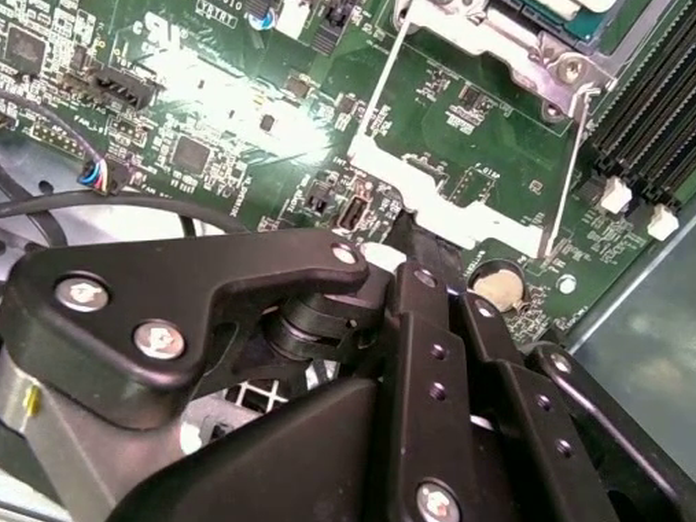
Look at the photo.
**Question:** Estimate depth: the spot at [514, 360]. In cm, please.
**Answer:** approx. 10.9 centimeters

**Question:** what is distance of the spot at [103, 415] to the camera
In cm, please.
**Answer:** approx. 7.0 centimeters

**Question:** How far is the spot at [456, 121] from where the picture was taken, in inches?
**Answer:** approx. 7.1 inches

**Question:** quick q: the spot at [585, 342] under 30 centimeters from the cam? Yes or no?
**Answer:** yes

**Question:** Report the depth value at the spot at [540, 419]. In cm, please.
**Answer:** approx. 8.6 centimeters

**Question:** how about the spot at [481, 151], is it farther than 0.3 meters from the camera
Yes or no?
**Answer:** no

